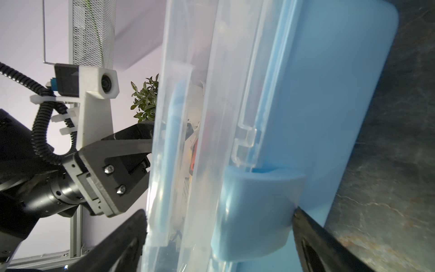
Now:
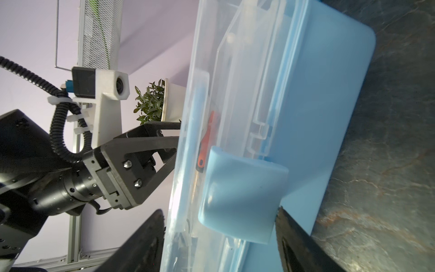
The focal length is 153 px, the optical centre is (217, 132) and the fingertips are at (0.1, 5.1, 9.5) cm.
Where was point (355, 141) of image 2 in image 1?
[376, 156]
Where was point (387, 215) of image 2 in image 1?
[415, 252]
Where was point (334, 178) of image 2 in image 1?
[347, 197]
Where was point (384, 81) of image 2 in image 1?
[419, 84]
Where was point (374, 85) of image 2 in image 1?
[404, 89]
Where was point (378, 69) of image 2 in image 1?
[411, 68]
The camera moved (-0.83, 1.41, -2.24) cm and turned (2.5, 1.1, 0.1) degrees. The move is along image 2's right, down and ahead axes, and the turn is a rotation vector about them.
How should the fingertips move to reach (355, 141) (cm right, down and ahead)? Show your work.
In image 1: (376, 156)
Lens distortion: small
With the camera's turn undone = (376, 156) rotated by (-2.5, -1.1, -0.1) degrees = (371, 162)
Disparity in y = 162 − 141 = 21 px
Pixels from centre = 162 − 132 = 30 px
Depth = (focal length × move down − pixels from centre × move ahead) ÷ disparity = (153 × 1.41 − 30 × (-2.24)) ÷ 21 = (215.73 − (-67.2)) ÷ 21 = 282.93 ÷ 21 = 13.5 cm
Right of the camera = (x − centre x) × depth ÷ focal length = (355 − 217) × 13.5 ÷ 153 = 12.2 cm
Down from the camera = (y − centre y) × depth ÷ focal length = (141 − 132) × 13.5 ÷ 153 = 0.8 cm
From the fingertips = (right, down, depth) − fingertips = (12.2, 0.8, 13.5) − (0.1, 5.1, 9.5) = (12.1, -4.3, 4.0) cm
Would closing now pinch that exact spot? no
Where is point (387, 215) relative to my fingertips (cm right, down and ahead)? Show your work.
In image 1: (415, 252)
Lens distortion: small
With the camera's turn undone = (415, 252) rotated by (-2.5, -1.1, -0.1) degrees = (414, 260)
Disparity in y = 260 − 215 = 45 px
Pixels from centre = 260 − 132 = 128 px
Depth = (focal length × move down − pixels from centre × move ahead) ÷ disparity = (153 × 1.41 − 128 × (-2.24)) ÷ 45 = (215.73 − (-286.72)) ÷ 45 = 502.45 ÷ 45 = 11.2 cm
Right of the camera ≈ 12.5 cm
Down from the camera ≈ 5.7 cm
From the fingertips = (right, down, depth) − fingertips = (12.5, 5.7, 11.2) − (0.1, 5.1, 9.5) = (12.4, 0.6, 1.7) cm
Would closing now pinch that exact spot? no
